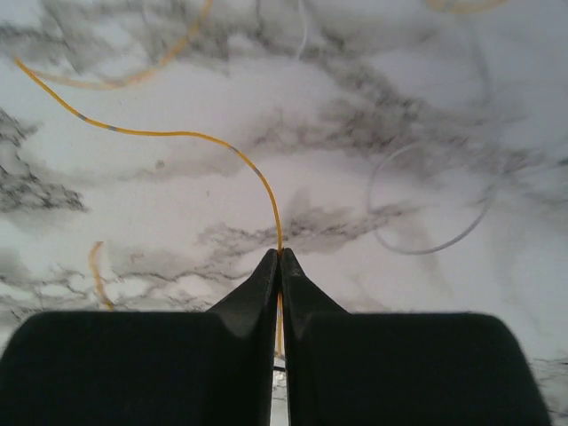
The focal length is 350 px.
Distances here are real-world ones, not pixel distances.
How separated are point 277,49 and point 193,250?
0.420ft

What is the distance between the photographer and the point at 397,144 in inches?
7.81

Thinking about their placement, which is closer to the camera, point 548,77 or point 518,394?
point 518,394

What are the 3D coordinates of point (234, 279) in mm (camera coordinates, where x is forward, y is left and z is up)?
(218, 32, -40)

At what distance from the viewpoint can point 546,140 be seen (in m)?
0.193

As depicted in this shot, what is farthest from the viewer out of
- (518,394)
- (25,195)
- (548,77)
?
(25,195)

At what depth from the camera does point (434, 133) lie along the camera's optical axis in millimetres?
196

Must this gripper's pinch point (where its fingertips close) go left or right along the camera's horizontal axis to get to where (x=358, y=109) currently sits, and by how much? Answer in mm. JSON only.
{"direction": "right", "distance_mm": 46}

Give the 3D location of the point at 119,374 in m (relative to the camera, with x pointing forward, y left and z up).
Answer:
(0.030, 0.014, -0.014)

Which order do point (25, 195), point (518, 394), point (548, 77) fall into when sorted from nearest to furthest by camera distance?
point (518, 394), point (548, 77), point (25, 195)

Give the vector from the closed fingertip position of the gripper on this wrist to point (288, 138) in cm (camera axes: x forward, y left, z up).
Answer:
(5.3, -0.7, 6.2)

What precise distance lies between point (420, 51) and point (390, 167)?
6.4 cm

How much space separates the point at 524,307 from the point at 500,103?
122 millimetres

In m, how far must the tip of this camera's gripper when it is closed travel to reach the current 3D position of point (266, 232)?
0.063

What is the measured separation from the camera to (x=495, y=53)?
187 mm

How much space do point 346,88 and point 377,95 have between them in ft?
0.058

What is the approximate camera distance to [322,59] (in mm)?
193

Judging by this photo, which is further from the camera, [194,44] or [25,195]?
[25,195]

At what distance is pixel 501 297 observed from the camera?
20.9 centimetres

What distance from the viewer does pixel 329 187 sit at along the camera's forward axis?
0.205 metres

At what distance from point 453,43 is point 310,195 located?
11.4 centimetres

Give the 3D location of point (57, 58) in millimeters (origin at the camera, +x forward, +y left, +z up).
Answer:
(202, 134, 92)

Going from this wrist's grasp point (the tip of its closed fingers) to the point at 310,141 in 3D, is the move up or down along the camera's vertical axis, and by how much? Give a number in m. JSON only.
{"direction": "up", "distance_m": 0.060}

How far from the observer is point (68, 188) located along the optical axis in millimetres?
215

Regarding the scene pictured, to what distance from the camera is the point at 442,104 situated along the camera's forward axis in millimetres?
193

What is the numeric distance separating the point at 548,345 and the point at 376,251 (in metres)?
0.122
